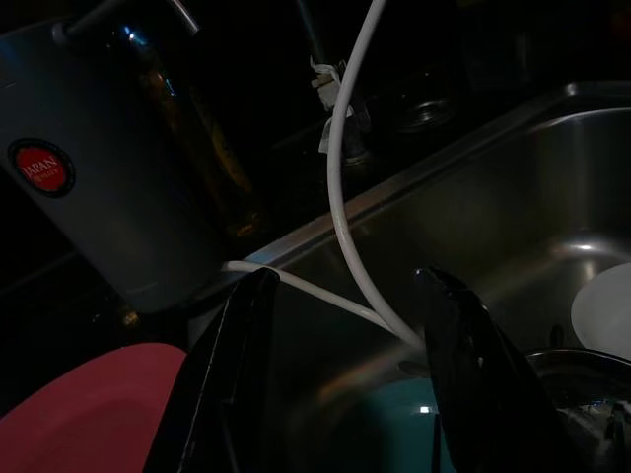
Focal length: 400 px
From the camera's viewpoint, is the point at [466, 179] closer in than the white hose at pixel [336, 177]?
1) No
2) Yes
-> 1
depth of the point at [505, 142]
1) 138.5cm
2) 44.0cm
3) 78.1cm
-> 2
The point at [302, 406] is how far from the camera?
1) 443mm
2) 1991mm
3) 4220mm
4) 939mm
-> 1
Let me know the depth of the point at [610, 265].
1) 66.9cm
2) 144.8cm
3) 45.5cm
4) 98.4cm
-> 3
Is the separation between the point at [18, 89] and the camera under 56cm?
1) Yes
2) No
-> 1
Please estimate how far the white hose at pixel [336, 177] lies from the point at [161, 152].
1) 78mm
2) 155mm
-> 2
